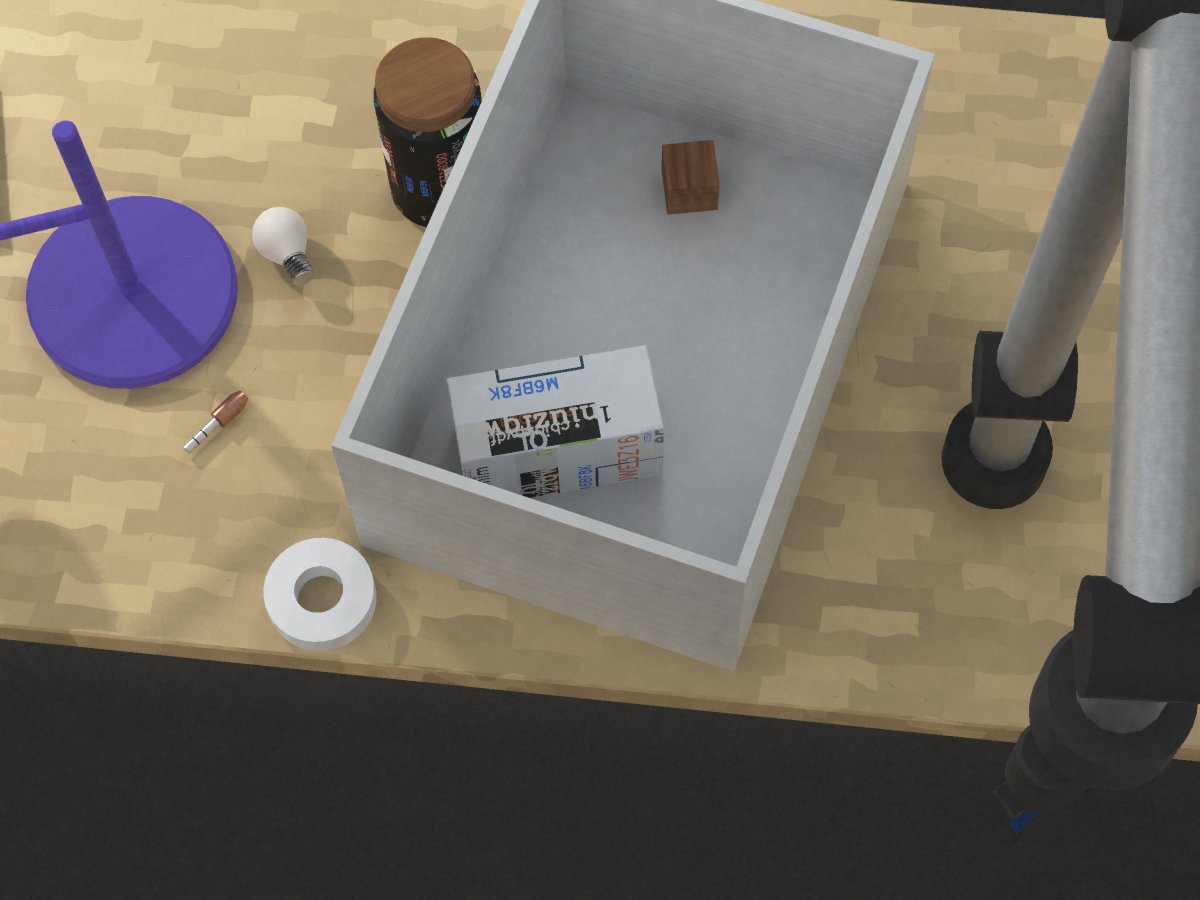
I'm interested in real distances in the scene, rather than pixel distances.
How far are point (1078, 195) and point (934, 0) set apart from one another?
64.26 inches

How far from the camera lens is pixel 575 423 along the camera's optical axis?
1.551 metres

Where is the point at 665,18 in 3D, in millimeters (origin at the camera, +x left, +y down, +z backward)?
(-43, -285, -1610)

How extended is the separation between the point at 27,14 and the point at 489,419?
507mm

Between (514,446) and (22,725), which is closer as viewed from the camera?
(514,446)

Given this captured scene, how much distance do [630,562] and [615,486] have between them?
0.568 ft

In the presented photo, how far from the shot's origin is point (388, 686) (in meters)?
2.493

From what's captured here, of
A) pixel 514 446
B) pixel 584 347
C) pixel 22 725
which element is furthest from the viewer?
pixel 22 725

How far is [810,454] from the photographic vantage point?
5.318ft

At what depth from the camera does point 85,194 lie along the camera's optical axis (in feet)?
5.032

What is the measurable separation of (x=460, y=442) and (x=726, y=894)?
0.990 metres

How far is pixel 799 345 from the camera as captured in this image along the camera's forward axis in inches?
65.24

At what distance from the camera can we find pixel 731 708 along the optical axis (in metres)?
1.579

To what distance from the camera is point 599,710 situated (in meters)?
2.481

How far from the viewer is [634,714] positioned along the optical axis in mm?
2479

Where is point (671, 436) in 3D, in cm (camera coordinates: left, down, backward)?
(-4.8, -0.9, -163.2)

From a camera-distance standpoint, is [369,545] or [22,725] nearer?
[369,545]
